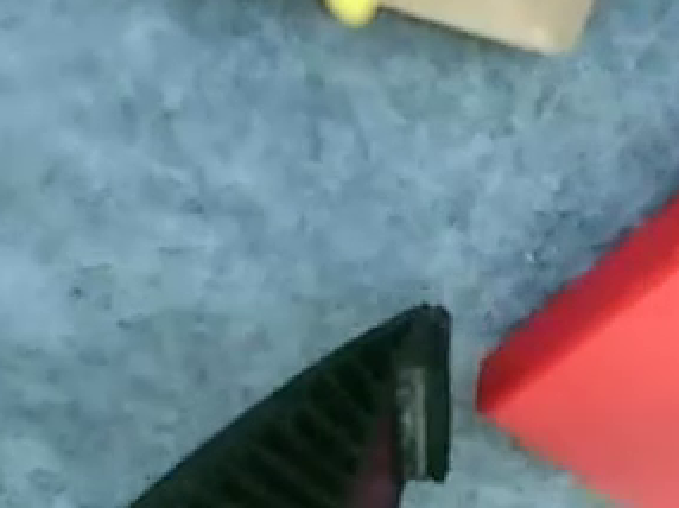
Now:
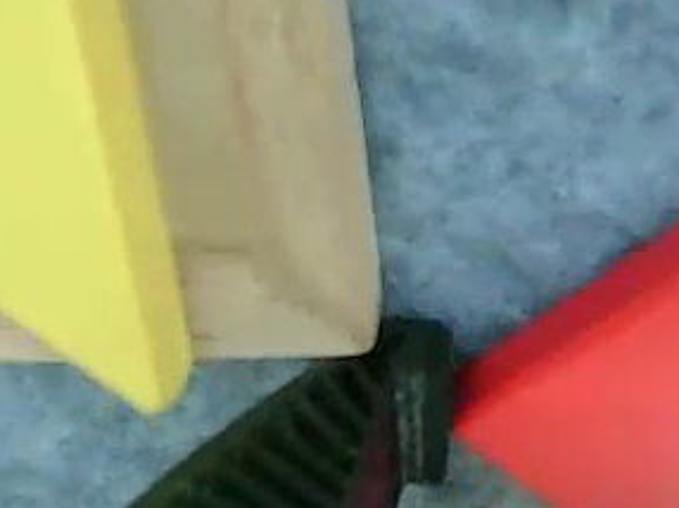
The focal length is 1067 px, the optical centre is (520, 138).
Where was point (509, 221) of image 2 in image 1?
out of view
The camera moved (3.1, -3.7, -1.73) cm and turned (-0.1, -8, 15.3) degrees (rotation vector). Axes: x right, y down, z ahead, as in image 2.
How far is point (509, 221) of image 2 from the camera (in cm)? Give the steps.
Same point in image 1: out of view, so can't triangulate
Estimated depth ≈ 10.6 cm
